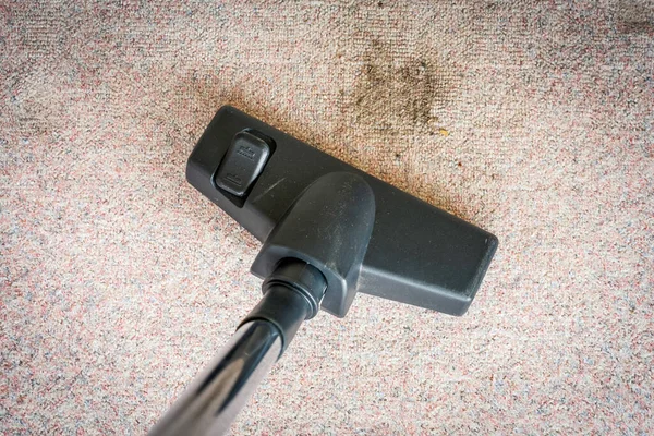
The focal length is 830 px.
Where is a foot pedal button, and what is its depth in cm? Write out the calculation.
Location: (242, 164)
Edges: (227, 191), (256, 135)
Span in pixels = √((256 − 227)² + (191 − 135)²) = 63 px
True span ≈ 5.3 cm
Depth = focal length × true span ÷ span in pixels = 830 × 5.3 ÷ 63 = 69.8 cm
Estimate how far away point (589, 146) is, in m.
0.775
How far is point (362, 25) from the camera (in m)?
0.787
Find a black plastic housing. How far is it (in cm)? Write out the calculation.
Location: (396, 237)
Edges: (195, 147), (476, 287)
Span in pixels = √((476 − 195)² + (287 − 147)²) = 314 px
True span ≈ 26.4 cm
Depth = focal length × true span ÷ span in pixels = 830 × 26.4 ÷ 314 = 69.8 cm
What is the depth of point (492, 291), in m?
0.756
